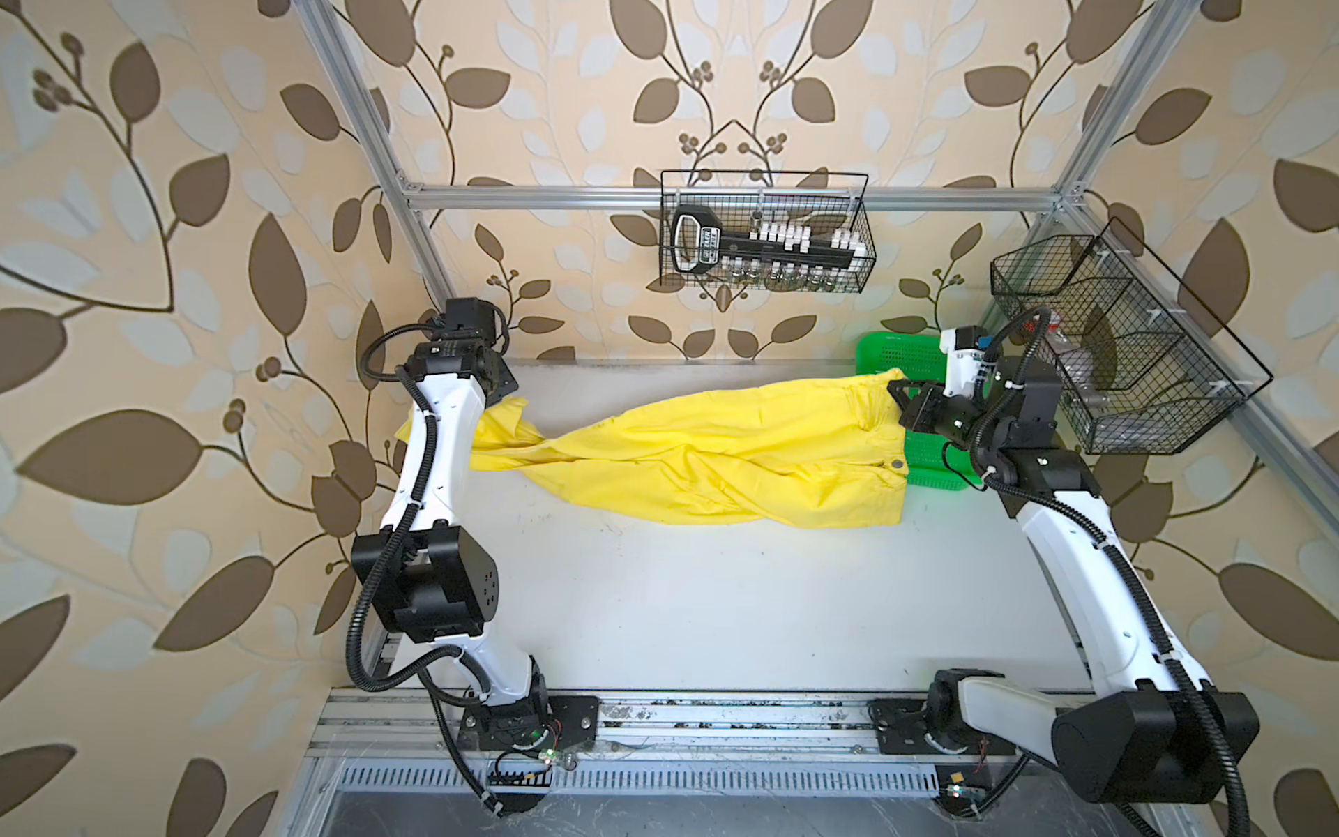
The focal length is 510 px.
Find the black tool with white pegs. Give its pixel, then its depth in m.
(700, 242), 0.857 m
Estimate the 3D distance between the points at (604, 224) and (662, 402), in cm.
36.4
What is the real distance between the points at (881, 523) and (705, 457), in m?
0.34
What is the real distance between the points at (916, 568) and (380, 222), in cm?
115.2
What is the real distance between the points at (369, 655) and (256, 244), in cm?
65.9
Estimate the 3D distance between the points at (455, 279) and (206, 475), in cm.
62.2
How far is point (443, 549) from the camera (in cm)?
44.2
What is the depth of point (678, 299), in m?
1.13
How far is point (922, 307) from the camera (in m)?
1.14
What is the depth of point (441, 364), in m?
0.56
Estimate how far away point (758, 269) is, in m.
0.90
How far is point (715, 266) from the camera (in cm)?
89.6
